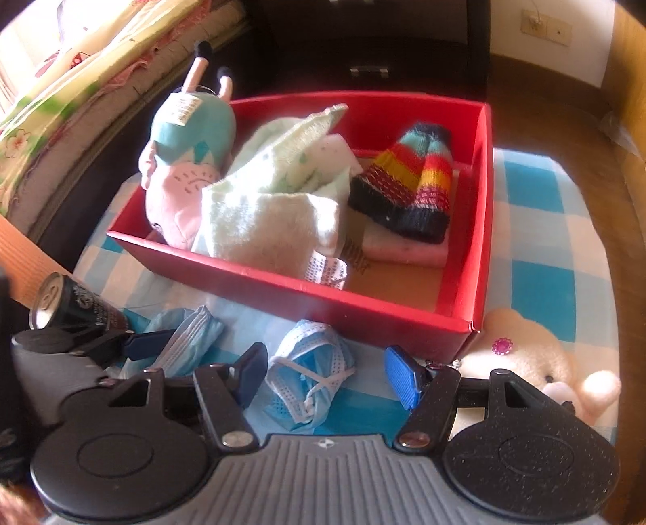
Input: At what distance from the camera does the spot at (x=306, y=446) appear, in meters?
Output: 0.056 m
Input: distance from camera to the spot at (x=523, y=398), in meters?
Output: 0.070 m
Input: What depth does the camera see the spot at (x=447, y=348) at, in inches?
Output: 5.6 in
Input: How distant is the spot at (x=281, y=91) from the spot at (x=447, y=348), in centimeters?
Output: 81.1 cm
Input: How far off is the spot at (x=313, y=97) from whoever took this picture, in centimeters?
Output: 23.6 cm
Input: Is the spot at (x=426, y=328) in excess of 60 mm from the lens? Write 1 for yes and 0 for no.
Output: 1
